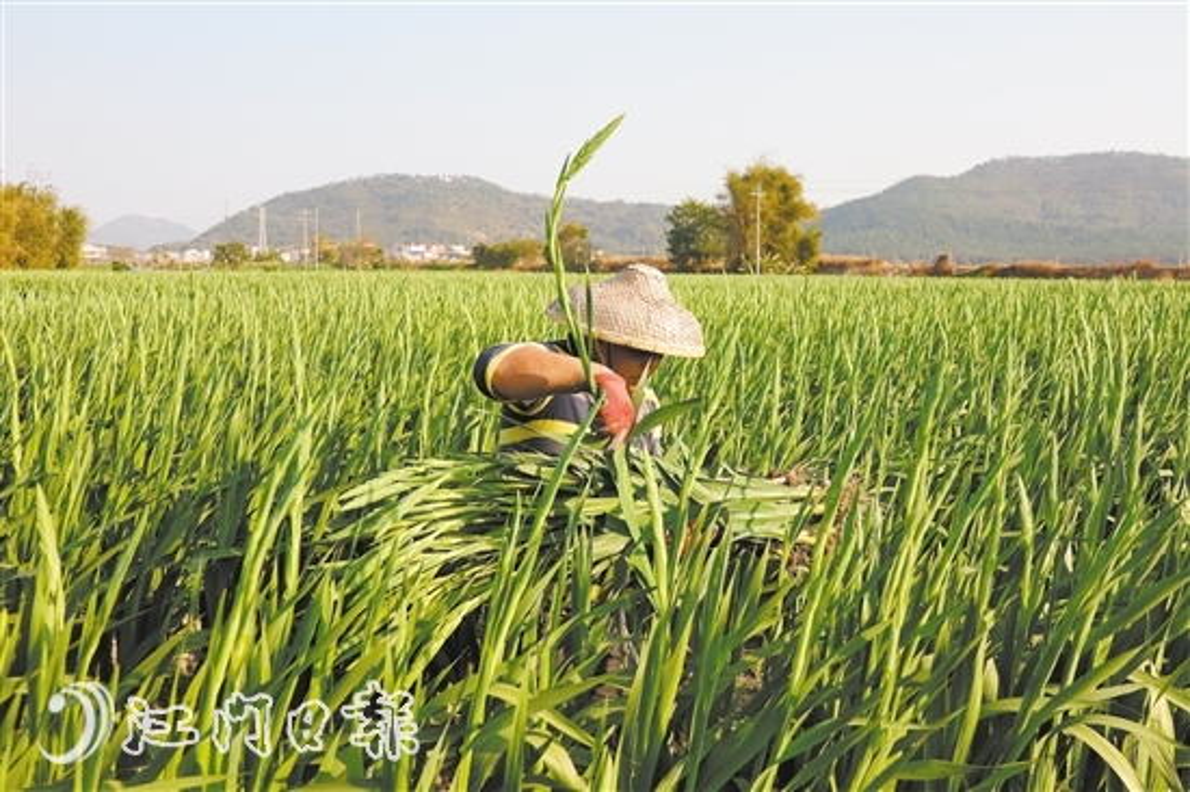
real length of the harvested bundle at column 591, row 503? Answer in m. Tell me briefly. -> around 1.24 m
